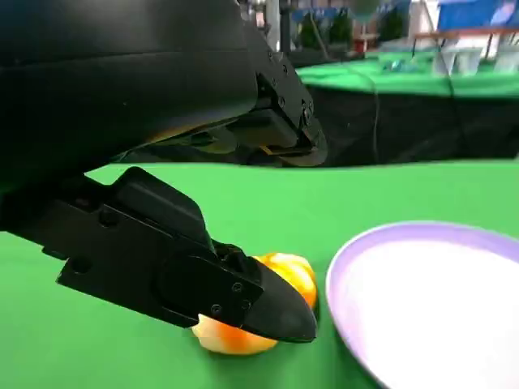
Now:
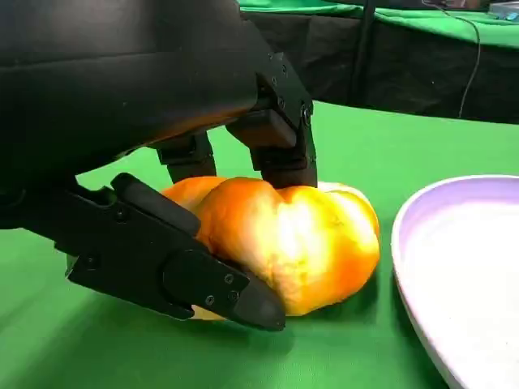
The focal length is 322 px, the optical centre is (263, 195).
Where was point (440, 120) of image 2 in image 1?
[355, 170]
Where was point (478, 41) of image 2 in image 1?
[375, 91]
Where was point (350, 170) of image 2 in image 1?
[296, 234]
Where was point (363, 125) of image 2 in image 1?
[299, 187]
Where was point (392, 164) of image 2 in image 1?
[325, 222]
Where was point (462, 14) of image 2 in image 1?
[359, 66]
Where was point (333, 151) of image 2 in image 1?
[281, 218]
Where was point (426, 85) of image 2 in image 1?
[343, 128]
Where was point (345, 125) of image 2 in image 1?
[285, 190]
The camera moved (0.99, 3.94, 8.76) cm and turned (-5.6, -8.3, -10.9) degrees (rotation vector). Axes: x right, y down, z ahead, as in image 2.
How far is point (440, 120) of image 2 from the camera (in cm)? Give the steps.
In image 1: (355, 170)
Lens distortion: small
Without the rotation = (355, 170) rotated by (5.6, 8.3, 10.9) degrees = (415, 160)
Parallax in y = 160 − 120 = 40 px
Pixels from centre = 160 − 195 = -35 px
Depth = (focal length × move down − pixels from centre × move ahead) ÷ parallax = (322 × 3.94 − (-35) × 8.76) ÷ 40 = (1268.68 − (-306.6)) ÷ 40 = 1575.28 ÷ 40 = 39.4 cm
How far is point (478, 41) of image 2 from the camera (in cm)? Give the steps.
In image 1: (375, 91)
Lens distortion: small
Without the rotation = (375, 91) rotated by (5.6, 8.3, 10.9) degrees = (459, 77)
Parallax in y = 77 − 41 = 36 px
Pixels from centre = 77 − 195 = -118 px
Depth = (focal length × move down − pixels from centre × move ahead) ÷ parallax = (322 × 3.94 − (-118) × 8.76) ÷ 36 = (1268.68 − (-1033.68)) ÷ 36 = 2302.36 ÷ 36 = 64.0 cm
